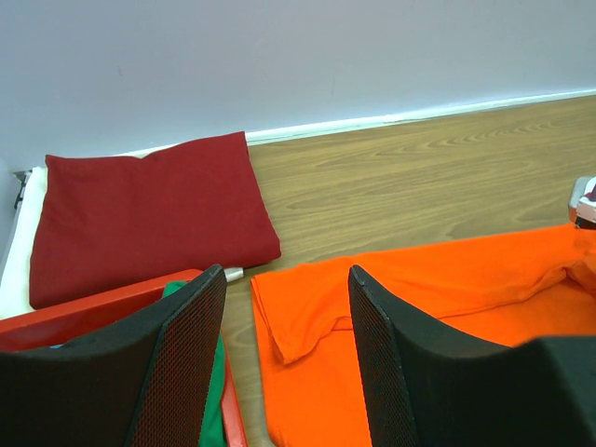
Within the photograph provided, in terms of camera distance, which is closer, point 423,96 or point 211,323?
point 211,323

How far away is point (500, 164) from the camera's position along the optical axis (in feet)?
1.871

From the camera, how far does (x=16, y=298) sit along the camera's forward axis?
1.258 ft

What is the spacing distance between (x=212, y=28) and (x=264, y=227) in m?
0.271

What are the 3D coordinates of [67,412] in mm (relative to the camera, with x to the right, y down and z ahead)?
(-36, 28, 56)

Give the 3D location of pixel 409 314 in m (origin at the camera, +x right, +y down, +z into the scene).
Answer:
(0.028, 0.022, 0.093)

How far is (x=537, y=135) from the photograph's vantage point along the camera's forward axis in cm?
61.5

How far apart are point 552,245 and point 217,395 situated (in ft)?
1.470

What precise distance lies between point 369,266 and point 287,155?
0.233 metres

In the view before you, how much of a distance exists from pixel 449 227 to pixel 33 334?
19.21 inches

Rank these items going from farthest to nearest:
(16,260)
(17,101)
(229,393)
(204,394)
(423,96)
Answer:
(423,96) → (17,101) → (16,260) → (229,393) → (204,394)

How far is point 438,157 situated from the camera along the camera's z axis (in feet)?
1.891

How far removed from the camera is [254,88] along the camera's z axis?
1.811 ft

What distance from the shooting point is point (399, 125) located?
0.625 meters

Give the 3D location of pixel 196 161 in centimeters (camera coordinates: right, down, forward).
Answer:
(-14.2, -9.1, 49.8)

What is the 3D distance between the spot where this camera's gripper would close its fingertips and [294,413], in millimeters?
257

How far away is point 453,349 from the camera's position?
65 mm

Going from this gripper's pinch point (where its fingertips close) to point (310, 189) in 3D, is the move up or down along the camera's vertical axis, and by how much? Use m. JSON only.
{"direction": "up", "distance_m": 0.075}

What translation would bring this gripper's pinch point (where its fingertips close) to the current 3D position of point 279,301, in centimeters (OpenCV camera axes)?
(-1.7, 6.4, 26.1)

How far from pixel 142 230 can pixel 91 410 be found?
39.4cm

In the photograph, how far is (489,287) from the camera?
0.431m

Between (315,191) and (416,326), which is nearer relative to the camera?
(416,326)

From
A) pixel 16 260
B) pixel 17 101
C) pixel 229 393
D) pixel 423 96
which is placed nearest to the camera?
pixel 229 393

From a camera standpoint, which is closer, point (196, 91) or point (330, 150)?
point (196, 91)

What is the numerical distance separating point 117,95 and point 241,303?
0.344m

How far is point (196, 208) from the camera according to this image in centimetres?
44.8

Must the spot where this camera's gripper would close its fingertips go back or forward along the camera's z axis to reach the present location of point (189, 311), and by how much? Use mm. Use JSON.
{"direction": "back", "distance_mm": 46}
